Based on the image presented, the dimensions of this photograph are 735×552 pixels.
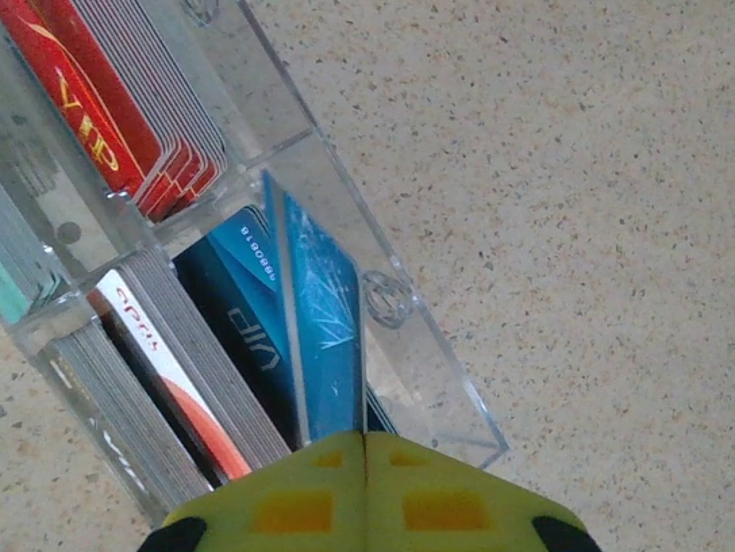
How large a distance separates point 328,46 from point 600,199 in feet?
0.542

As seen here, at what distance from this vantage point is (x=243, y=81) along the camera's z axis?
0.721 feet

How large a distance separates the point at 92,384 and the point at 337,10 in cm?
18.7

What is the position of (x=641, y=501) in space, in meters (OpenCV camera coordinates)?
(0.148, 0.121, 0.288)

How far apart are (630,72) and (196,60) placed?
238 mm

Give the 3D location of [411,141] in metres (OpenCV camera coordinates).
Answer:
(0.020, -0.063, 0.247)

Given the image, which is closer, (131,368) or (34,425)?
(131,368)

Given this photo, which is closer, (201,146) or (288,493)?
(288,493)

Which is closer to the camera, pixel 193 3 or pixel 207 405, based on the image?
pixel 207 405

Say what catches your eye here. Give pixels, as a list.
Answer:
- blue card (323,318)
- clear tray (330,156)

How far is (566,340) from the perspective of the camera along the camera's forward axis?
275mm

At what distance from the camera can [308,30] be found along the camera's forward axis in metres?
0.231

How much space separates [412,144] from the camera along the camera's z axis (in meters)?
0.248

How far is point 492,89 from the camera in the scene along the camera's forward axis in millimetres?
265

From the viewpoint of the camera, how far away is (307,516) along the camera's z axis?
72mm

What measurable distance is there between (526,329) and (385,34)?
158 millimetres

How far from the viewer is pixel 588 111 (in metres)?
0.287

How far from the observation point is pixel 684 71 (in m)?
0.316
